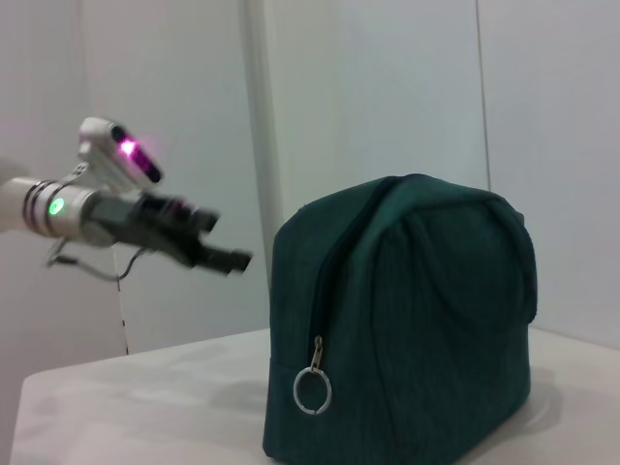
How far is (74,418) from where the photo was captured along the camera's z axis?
61.0cm

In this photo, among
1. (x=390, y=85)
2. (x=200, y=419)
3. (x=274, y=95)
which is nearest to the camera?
(x=200, y=419)

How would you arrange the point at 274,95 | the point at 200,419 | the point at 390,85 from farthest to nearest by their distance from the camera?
the point at 274,95, the point at 390,85, the point at 200,419

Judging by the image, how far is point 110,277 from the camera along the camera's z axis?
1.446 m

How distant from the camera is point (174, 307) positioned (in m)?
1.507

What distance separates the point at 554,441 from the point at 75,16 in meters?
1.302

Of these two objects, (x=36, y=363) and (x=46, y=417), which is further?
(x=36, y=363)

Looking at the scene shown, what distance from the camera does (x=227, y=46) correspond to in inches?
54.56

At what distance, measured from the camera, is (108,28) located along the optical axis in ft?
4.360

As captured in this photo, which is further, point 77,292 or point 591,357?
point 77,292

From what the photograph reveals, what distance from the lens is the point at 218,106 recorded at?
140.3 centimetres

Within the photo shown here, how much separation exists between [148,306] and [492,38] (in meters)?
1.094

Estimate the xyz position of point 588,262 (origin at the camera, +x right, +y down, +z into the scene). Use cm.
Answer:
(29.7, 3.0, 64.7)

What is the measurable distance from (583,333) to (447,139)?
0.987 ft

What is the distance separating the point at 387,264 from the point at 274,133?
0.965 meters

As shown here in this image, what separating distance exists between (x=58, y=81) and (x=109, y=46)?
0.141 metres

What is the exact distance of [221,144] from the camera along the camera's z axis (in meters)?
1.422

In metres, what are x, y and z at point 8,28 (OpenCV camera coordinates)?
(-0.675, -0.451, 1.293)

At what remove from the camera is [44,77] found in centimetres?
133.1

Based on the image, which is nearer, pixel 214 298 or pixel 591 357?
pixel 591 357

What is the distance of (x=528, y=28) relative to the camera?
66.0 centimetres

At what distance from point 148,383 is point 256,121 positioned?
844 millimetres

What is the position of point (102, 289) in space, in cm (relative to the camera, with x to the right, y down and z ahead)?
(-53.0, 13.5, 145.8)
